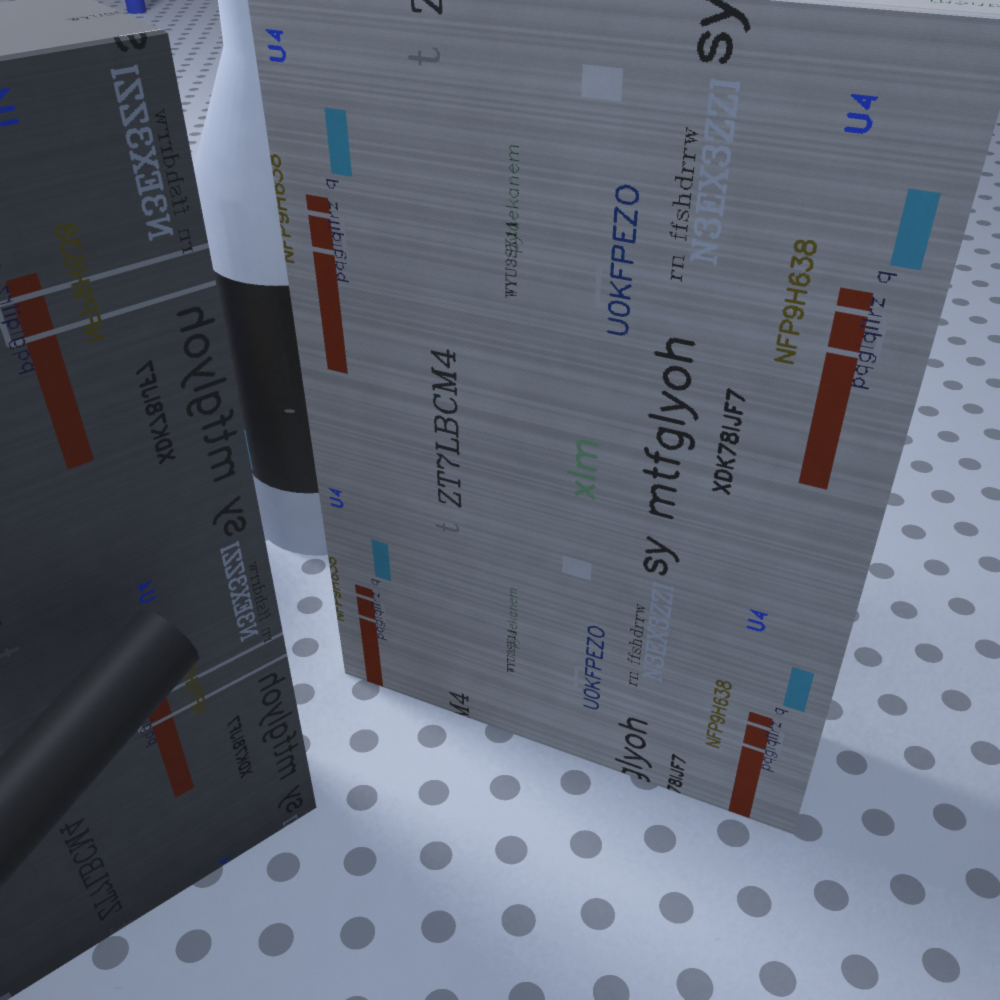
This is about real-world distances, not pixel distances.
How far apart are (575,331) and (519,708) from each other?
0.177 m

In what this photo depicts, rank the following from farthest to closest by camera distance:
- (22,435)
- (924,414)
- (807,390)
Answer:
(924,414)
(807,390)
(22,435)

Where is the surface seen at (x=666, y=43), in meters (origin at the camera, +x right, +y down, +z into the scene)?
(0.040, -0.110, 0.244)

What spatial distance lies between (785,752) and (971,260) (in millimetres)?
586

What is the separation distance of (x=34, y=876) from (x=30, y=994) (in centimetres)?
5.3

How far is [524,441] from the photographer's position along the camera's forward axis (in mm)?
333

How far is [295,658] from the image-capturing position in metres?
0.461

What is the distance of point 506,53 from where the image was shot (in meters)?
0.262

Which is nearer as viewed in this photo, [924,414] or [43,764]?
[43,764]

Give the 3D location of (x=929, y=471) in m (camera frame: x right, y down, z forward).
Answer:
(0.244, -0.016, 0.573)

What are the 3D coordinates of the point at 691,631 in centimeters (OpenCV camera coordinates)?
(6.6, 4.5, 34.9)

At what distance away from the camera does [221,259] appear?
1.410 ft

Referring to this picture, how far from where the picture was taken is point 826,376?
27.5cm

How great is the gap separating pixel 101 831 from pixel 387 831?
0.107m

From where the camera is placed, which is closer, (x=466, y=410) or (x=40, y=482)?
(x=40, y=482)

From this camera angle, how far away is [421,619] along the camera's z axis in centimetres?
40.8

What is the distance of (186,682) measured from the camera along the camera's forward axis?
1.051 ft

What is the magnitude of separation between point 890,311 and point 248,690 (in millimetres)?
231

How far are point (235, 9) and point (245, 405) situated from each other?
0.559 feet

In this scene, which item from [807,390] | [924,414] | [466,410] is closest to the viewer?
[807,390]

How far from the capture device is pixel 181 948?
0.351m

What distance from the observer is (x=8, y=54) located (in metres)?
0.208
